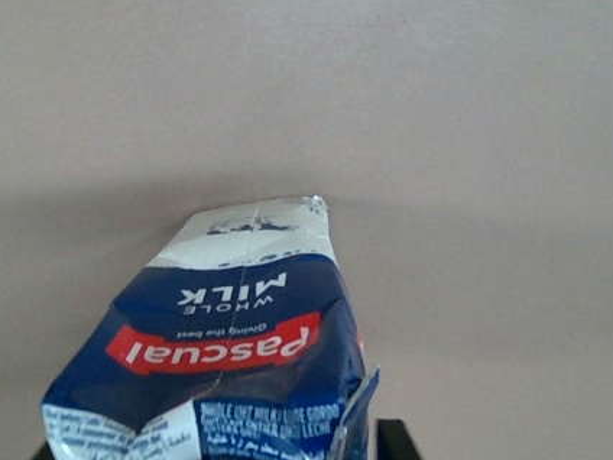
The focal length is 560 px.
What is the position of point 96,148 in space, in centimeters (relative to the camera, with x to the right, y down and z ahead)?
(-11.1, -4.3, 28.7)

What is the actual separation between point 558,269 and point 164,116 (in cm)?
23.2

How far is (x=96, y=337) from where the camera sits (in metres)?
0.14

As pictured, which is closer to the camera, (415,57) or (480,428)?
(415,57)

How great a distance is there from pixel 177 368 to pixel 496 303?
0.24 m

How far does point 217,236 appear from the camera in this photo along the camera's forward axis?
0.22 metres

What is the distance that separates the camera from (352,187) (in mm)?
302

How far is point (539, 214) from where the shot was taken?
313mm

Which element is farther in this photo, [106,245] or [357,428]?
[106,245]

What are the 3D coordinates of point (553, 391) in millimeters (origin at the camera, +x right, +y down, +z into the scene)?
(146, 96, 341)

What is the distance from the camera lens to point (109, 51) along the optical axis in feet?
0.91

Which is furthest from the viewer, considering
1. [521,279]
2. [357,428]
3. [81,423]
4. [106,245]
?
[521,279]

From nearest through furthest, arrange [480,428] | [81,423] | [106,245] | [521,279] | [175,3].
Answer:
[81,423] → [175,3] → [106,245] → [521,279] → [480,428]

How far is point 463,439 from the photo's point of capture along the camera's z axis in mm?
345

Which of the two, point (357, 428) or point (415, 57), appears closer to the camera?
point (357, 428)

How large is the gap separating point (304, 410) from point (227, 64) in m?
0.21

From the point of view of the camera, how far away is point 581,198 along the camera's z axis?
312 millimetres

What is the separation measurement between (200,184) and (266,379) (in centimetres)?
18.9

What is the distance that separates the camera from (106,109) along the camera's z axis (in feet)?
0.93

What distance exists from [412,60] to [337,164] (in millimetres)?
65

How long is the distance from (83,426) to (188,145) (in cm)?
20.0

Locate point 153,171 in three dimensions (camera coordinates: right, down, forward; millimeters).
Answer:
(-81, -31, 292)

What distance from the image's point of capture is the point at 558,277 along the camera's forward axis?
0.32 meters
